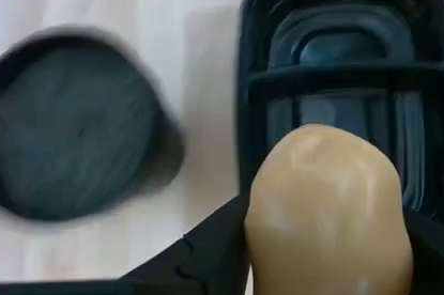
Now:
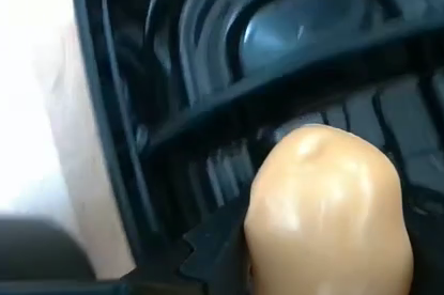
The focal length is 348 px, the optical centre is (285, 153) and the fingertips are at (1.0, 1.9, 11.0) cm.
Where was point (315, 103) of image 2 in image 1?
[332, 89]
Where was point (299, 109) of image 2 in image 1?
[322, 90]
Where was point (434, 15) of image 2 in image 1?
[402, 62]
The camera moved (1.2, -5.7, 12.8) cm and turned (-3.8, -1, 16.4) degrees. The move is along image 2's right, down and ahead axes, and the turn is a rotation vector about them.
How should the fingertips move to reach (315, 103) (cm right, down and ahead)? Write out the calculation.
Match in image 1: (332, 89)
Lens distortion: small
With the camera's turn undone = (332, 89) rotated by (3.8, 1, -16.4) degrees = (315, 53)
Disparity in y = 53 - 103 = -50 px
Pixels from centre = 53 - 153 = -100 px
Depth = (focal length × move down - pixels from centre × move ahead) / disparity = (348 × (-5.7) - (-100) × 12.8) / (-50) = (-1983.6 - (-1280)) / (-50) = -703.6 / (-50) = 14.1 cm
Right of the camera = (x - centre x) × depth / focal length = (315 - 285) × 14.1 / 348 = 1.2 cm
Down from the camera = (y - centre y) × depth / focal length = (103 - 153) × 14.1 / 348 = -2.0 cm
Offset = (right, down, depth) - fingertips = (1.2, -2.0, 14.1) - (1.0, 1.9, 11.0) = (0.2, -3.9, 3.1) cm
Is that point where the fingertips would close? no
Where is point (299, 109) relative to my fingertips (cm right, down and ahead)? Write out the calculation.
Match in image 1: (322, 90)
Lens distortion: small
With the camera's turn undone = (322, 90) rotated by (3.8, 1, -16.4) degrees = (306, 57)
Disparity in y = 57 - 109 = -52 px
Pixels from centre = 57 - 153 = -96 px
Depth = (focal length × move down - pixels from centre × move ahead) / disparity = (348 × (-5.7) - (-96) × 12.8) / (-52) = (-1983.6 - (-1228.8)) / (-52) = -754.8 / (-52) = 14.5 cm
Right of the camera = (x - centre x) × depth / focal length = (299 - 285) × 14.5 / 348 = 0.6 cm
Down from the camera = (y - centre y) × depth / focal length = (109 - 153) × 14.5 / 348 = -1.8 cm
Offset = (right, down, depth) - fingertips = (0.6, -1.8, 14.5) - (1.0, 1.9, 11.0) = (-0.4, -3.7, 3.5) cm
Is that point where the fingertips would close? no
